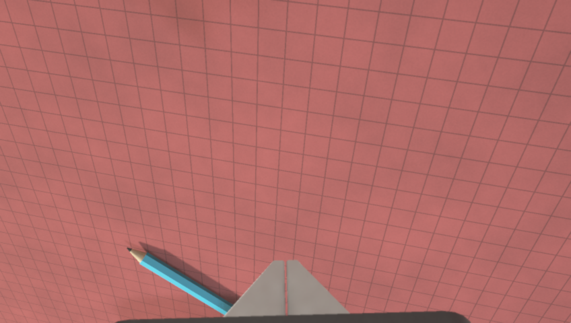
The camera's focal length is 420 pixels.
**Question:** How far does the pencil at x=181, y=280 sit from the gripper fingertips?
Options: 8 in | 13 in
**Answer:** 8 in

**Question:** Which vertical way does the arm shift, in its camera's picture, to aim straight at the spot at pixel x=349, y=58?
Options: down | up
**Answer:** up

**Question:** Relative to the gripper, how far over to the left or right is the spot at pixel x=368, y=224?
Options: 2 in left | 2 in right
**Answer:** 2 in right

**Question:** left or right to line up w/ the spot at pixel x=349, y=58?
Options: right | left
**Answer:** right

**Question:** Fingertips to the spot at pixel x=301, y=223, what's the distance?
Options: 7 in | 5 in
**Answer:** 5 in

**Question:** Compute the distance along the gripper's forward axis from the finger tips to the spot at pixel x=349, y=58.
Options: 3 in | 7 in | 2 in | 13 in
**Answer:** 3 in

